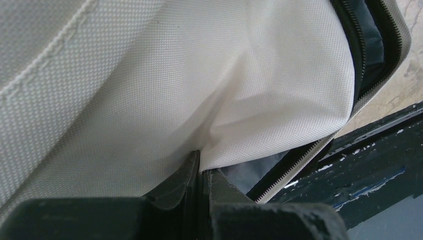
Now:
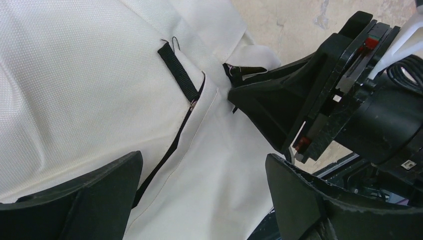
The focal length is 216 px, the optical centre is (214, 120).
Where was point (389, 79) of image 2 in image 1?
moved
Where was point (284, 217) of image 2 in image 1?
on the gripper
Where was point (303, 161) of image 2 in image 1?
moved
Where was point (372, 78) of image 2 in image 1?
moved
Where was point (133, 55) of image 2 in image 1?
out of view
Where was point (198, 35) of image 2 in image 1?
out of view
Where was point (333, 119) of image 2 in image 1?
moved
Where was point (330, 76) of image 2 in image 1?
moved
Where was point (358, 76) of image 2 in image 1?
moved
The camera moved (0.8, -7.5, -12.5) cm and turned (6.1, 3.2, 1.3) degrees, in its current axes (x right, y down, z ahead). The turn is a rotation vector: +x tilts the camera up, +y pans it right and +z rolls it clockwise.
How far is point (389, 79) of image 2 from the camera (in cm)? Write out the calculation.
Same point in image 1: it moved, so can't triangulate
Depth ≈ 13.3 cm
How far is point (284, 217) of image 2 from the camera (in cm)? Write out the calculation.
Same point in image 1: it moves with the camera, so can't triangulate
Depth ≈ 10.9 cm
